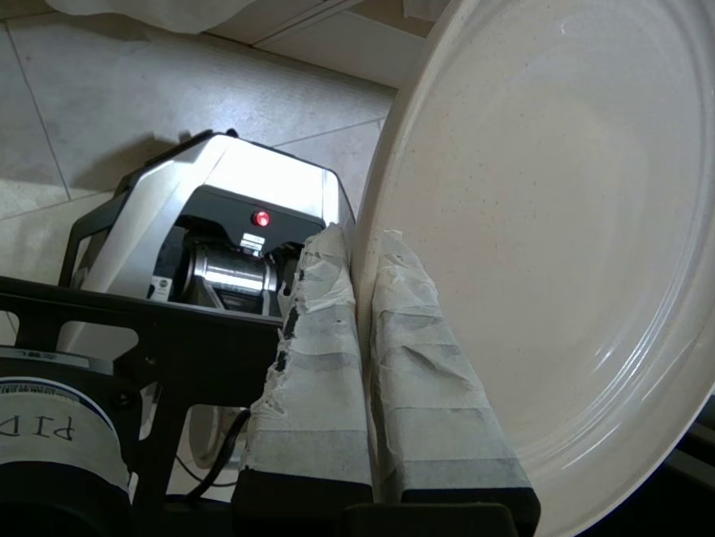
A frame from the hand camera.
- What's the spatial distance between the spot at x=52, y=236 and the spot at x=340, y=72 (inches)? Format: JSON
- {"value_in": 26.3}
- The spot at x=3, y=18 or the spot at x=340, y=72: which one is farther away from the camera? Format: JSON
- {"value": "spot at x=340, y=72"}
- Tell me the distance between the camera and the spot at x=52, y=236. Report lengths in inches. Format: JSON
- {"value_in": 38.0}
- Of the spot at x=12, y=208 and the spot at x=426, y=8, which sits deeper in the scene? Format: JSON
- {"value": "spot at x=12, y=208"}
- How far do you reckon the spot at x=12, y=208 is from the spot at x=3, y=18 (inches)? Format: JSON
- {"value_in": 12.8}
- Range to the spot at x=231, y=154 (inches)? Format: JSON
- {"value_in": 33.9}
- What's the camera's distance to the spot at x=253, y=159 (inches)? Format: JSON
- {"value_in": 34.8}
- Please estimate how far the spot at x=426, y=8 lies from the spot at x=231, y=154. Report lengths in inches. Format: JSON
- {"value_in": 14.7}
